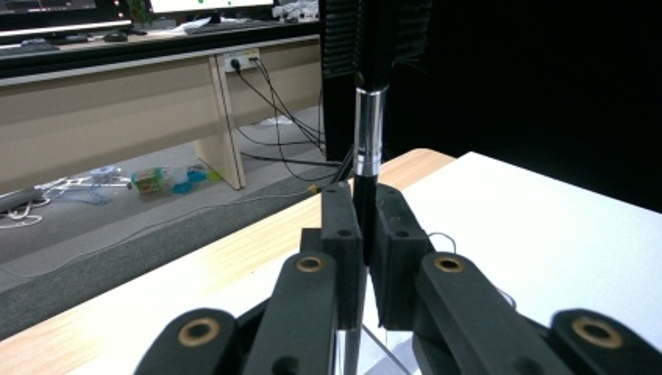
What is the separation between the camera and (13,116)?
1.192 metres

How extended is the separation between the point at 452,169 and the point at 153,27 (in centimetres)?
179.6

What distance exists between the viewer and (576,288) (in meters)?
0.307

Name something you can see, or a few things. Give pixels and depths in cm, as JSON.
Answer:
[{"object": "silver ferrule", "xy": [370, 128], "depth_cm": 8.7}]

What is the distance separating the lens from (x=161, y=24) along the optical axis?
5.606ft

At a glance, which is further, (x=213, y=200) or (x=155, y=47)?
(x=213, y=200)

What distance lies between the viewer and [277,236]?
0.427 meters

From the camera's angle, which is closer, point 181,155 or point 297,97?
point 297,97

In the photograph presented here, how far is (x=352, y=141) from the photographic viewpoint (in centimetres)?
157.7

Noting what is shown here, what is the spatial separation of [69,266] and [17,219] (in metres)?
0.624

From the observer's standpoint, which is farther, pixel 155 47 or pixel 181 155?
pixel 181 155

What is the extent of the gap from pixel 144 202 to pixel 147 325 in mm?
1717

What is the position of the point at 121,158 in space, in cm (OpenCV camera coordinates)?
(-91.5, -12.8, 146.8)

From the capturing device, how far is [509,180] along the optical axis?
47.3 centimetres

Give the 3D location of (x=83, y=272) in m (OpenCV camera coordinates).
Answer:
(-1.014, 0.348, 1.377)

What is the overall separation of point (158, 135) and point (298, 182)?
744mm

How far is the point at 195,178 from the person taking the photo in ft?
6.535

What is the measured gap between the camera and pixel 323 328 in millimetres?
54
